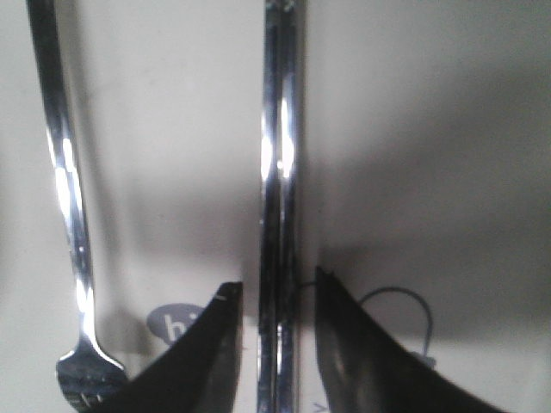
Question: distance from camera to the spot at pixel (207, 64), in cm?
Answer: About 10.8 cm

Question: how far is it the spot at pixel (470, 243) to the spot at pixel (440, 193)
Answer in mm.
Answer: About 17 mm

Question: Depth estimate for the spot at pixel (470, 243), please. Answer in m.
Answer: About 0.115 m

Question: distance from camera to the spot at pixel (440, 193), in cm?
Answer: About 11.2 cm

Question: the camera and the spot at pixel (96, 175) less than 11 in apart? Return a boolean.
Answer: True

